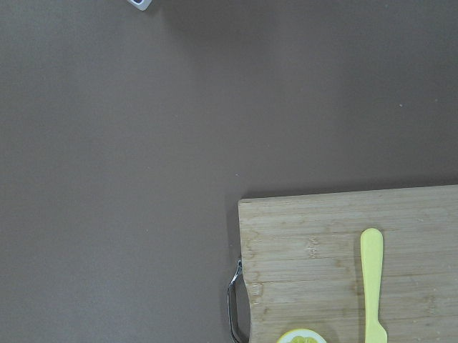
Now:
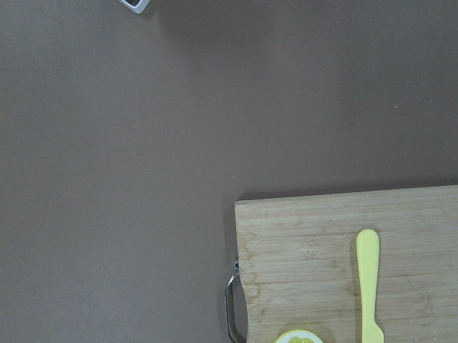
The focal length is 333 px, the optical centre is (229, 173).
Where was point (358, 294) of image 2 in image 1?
[361, 294]
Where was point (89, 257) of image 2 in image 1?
[91, 255]
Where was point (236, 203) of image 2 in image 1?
[239, 201]
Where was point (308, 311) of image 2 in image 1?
[311, 310]
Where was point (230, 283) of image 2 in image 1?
[232, 281]
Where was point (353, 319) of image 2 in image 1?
[356, 318]
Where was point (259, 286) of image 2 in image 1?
[262, 285]
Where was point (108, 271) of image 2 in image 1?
[110, 269]
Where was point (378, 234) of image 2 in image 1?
[382, 233]
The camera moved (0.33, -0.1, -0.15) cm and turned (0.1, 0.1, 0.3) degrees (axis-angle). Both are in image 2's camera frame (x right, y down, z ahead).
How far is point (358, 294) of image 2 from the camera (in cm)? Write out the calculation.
Same point in image 1: (361, 294)
Lens distortion: small
With the camera's turn undone = (361, 294) rotated by (-0.1, -0.1, -0.3) degrees = (361, 294)
Parallax in x = 361 - 358 = 3 px, too small to triangulate
Depth ~ 33.5 cm
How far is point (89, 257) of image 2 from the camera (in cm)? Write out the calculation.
Same point in image 1: (91, 255)
Lens distortion: small
With the camera's turn undone = (91, 255) rotated by (-0.1, -0.1, -0.3) degrees = (91, 256)
Parallax in x = 91 - 89 = 2 px, too small to triangulate
Depth ~ 36.0 cm
